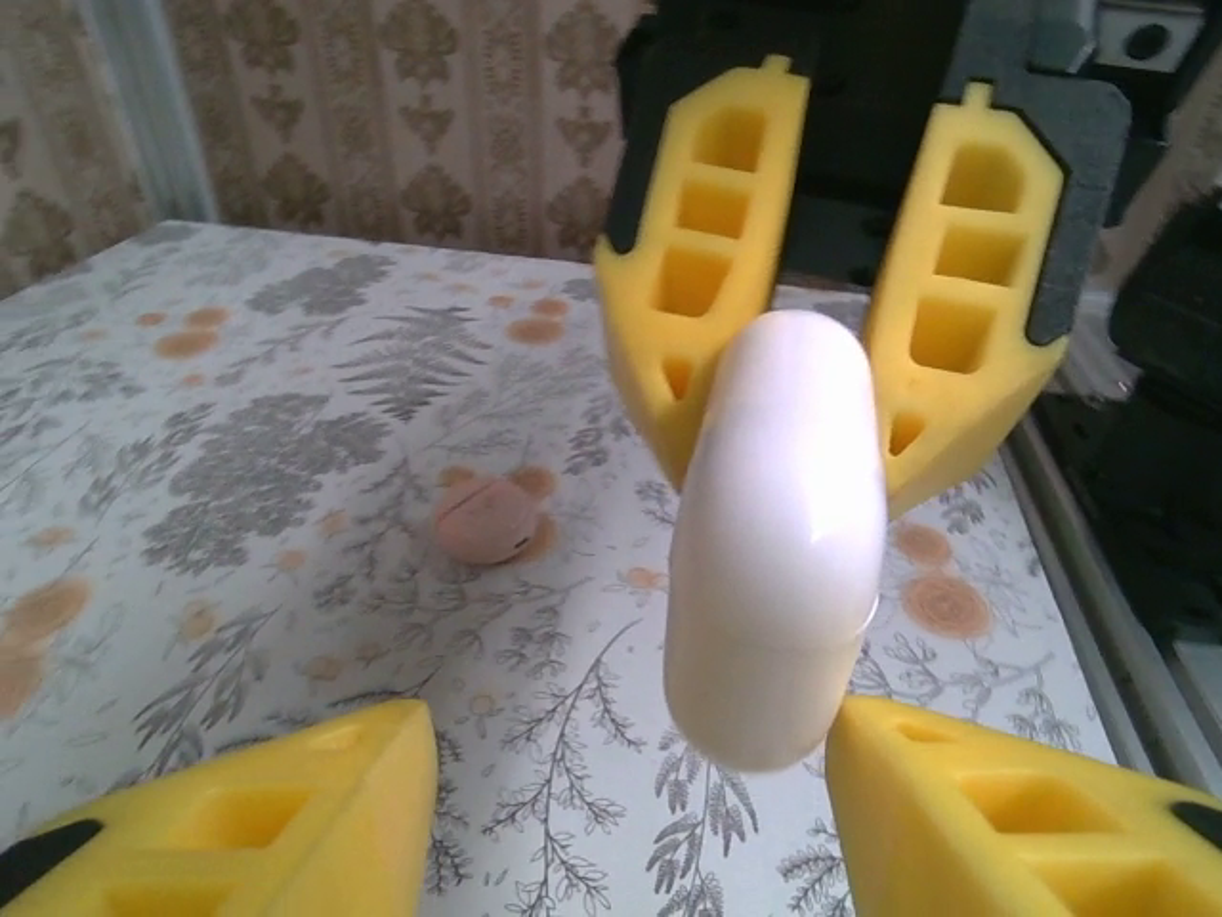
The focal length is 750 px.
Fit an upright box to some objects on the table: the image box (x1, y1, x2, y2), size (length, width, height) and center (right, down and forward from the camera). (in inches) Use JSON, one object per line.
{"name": "pink earbud case", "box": [433, 478, 538, 565], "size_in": [1.8, 1.4, 0.8], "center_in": [-2.3, 1.3, 13.9]}

